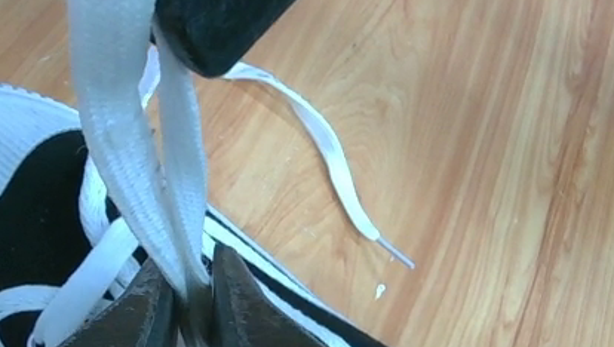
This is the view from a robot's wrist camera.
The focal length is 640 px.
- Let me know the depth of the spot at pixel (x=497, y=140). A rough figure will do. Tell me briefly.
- Around 34 cm.
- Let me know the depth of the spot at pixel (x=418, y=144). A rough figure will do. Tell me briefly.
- Around 31 cm.
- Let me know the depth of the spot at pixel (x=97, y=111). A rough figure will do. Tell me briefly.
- Around 8 cm.
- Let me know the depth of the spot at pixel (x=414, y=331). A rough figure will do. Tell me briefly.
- Around 27 cm.
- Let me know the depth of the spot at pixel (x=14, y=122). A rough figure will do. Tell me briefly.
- Around 17 cm.
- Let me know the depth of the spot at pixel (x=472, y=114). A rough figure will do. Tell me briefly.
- Around 33 cm.
